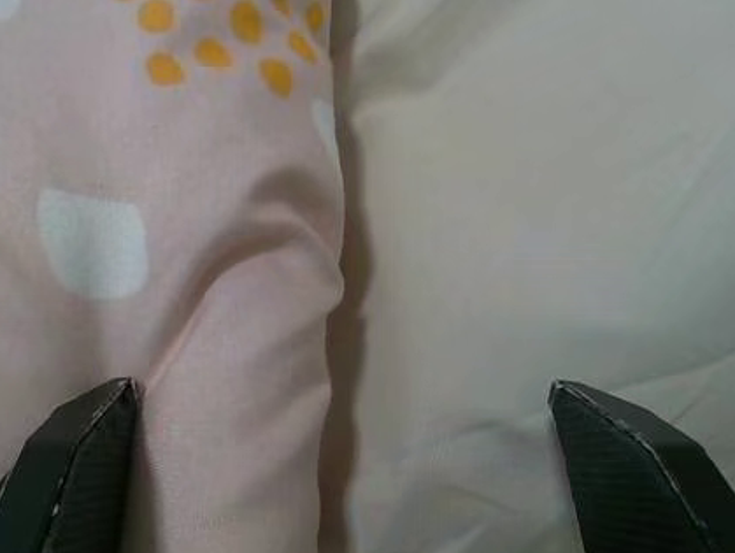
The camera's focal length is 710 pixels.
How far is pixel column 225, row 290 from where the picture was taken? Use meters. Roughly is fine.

0.12 meters

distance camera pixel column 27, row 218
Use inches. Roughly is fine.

4 inches

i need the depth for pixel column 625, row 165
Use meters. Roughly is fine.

0.15 meters

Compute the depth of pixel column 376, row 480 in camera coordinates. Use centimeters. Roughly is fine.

14 centimeters

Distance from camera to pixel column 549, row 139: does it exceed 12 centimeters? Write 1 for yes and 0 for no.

1

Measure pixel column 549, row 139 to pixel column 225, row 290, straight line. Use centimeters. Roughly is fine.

8 centimeters

